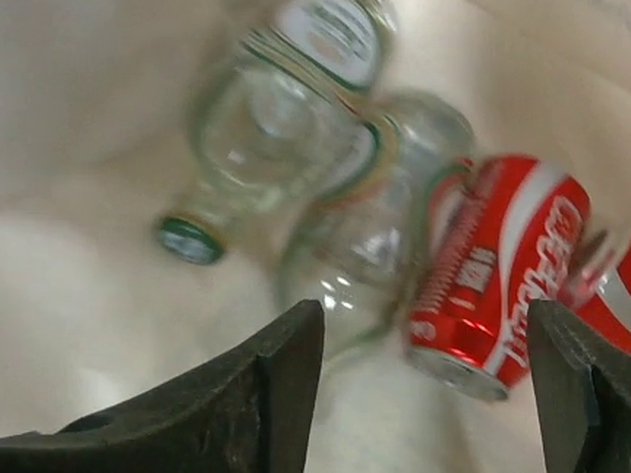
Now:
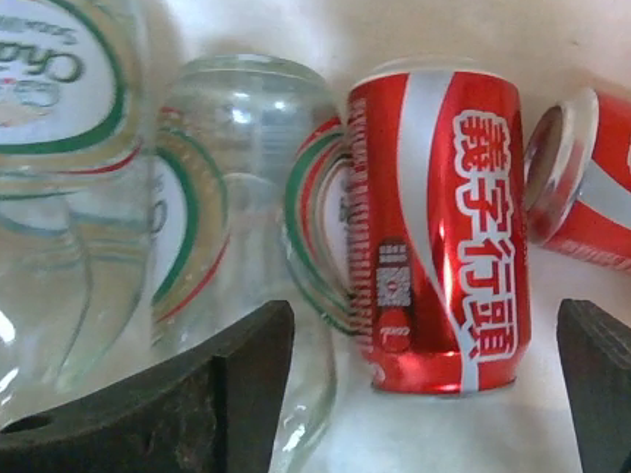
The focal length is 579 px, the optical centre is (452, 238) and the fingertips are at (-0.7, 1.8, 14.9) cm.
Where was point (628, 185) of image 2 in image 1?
out of view
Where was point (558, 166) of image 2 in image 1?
[591, 266]
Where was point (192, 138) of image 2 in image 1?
[392, 121]
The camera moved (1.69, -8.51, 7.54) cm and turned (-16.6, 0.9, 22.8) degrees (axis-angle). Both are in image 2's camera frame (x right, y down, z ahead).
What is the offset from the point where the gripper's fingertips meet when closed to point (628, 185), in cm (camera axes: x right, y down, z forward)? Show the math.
In image 1: out of view, so can't triangulate
Depth ≈ 19.7 cm
Right of the camera = (x - centre x) · depth / focal length = (628 - 452) · 19.7 / 579 = 6.0 cm
Down from the camera = (y - centre y) · depth / focal length = (185 - 238) · 19.7 / 579 = -1.8 cm
From the fingertips = (right, down, depth) - fingertips = (6.0, -1.8, 19.7) - (-0.7, 1.8, 14.9) = (6.7, -3.6, 4.8) cm
If I closed now, would that point be between the fingertips? no
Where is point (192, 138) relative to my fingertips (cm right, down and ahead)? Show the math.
In image 1: (392, 121)
Lens distortion: small
Corrected for the turn = (392, 121) rotated by (16.6, -0.9, -22.8) degrees = (296, -26)
Parallax in y = -26 - 138 = -164 px
Pixels from centre = -26 - 238 = -264 px
Depth = (focal length · move down - pixels from centre · move ahead) / parallax = (579 · (-8.51) - (-264) · 7.54) / (-164) = (-4927.29 - (-1990.56)) / (-164) = -2936.73 / (-164) = 17.9 cm
Right of the camera = (x - centre x) · depth / focal length = (192 - 452) · 17.9 / 579 = -8.0 cm
Down from the camera = (y - centre y) · depth / focal length = (138 - 238) · 17.9 / 579 = -3.1 cm
From the fingertips = (right, down, depth) - fingertips = (-8.0, -3.1, 17.9) - (-0.7, 1.8, 14.9) = (-7.3, -4.9, 3.0) cm
If I closed now, would that point be between the fingertips? no
